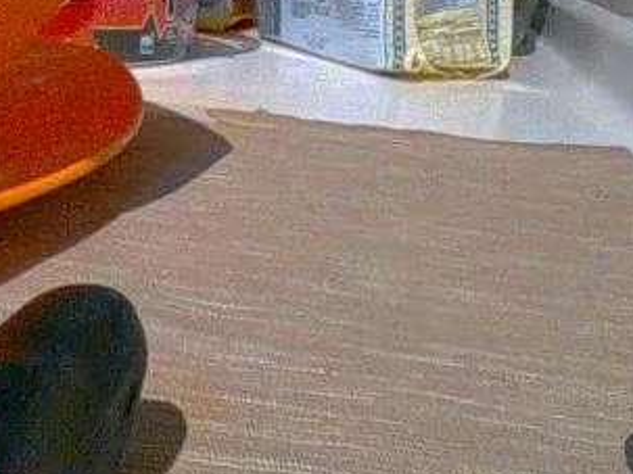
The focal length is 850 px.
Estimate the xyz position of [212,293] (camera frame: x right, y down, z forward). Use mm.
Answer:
(-19, 11, 156)

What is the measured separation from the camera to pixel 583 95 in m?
0.398

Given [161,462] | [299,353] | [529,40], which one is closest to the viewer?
[161,462]

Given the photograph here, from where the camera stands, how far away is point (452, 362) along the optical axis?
0.139 meters

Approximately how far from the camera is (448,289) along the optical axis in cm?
16.7

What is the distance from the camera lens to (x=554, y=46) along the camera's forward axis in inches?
20.01

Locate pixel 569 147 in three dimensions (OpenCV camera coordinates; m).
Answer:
(0.083, -0.029, 0.277)

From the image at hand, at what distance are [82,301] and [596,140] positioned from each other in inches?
10.25

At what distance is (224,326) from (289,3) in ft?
1.075

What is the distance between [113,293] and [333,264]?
82 millimetres

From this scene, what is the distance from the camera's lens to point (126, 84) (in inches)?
9.03

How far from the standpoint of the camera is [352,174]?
0.231 meters

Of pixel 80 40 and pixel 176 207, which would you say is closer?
pixel 176 207

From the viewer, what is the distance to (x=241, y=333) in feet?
0.468

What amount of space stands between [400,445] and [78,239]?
88mm

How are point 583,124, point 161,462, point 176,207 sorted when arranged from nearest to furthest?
point 161,462 → point 176,207 → point 583,124

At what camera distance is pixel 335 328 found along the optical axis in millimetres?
147

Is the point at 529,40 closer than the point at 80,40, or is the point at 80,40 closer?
the point at 80,40

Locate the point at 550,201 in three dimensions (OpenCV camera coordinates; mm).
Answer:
(63, -9, 224)

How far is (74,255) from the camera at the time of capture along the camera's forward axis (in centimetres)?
16.5

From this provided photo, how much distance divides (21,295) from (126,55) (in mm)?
249

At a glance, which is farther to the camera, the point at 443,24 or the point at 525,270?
the point at 443,24
